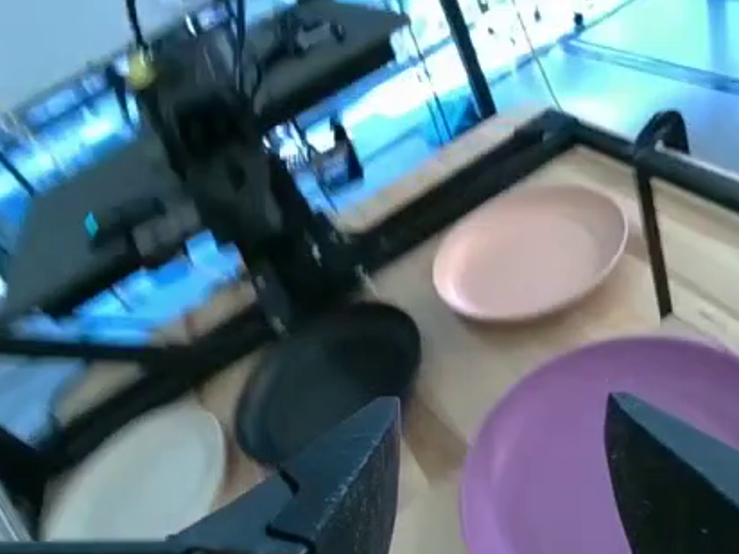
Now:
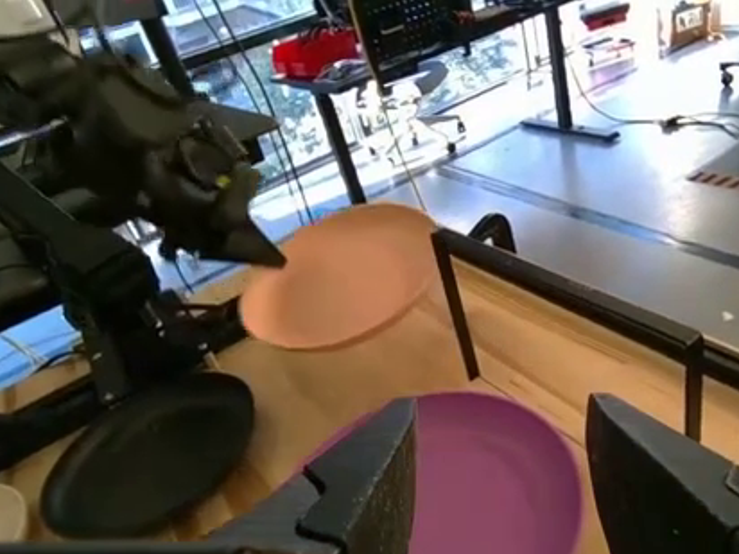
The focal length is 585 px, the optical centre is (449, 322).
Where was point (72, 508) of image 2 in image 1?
[262, 437]
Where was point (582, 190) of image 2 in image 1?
[734, 58]
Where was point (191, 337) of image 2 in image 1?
[346, 261]
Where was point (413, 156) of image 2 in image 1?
[536, 33]
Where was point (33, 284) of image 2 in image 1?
[193, 209]
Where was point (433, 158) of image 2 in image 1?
[558, 33]
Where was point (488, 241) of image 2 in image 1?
[660, 142]
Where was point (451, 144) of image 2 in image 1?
[577, 14]
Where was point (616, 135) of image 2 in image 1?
out of view
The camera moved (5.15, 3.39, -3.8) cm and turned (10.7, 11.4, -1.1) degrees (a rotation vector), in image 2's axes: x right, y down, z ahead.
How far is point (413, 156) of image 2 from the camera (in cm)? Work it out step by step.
Same point in image 1: (536, 33)
Lens distortion: small
Corrected for the turn = (536, 33) rotated by (-10.7, -11.4, 1.1) degrees = (421, 162)
Shift in x = 421 - 413 = 8 px, too small to triangulate
Depth by eye ≈ 372.5 cm
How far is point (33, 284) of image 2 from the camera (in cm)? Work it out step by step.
Same point in image 1: (193, 209)
Lens distortion: small
Corrected for the turn = (193, 209) rotated by (-10.7, -11.4, 1.1) degrees = (48, 307)
Shift in y = 307 - 284 = 23 px
Pixels from centre = 307 - 322 = -15 px
Depth = (focal length · move down - pixels from centre · move ahead) / shift = (585 · 3.39 - (-15) · (-3.8)) / 23 = (1983.15 - 57) / 23 = 1926.15 / 23 = 83.7 cm
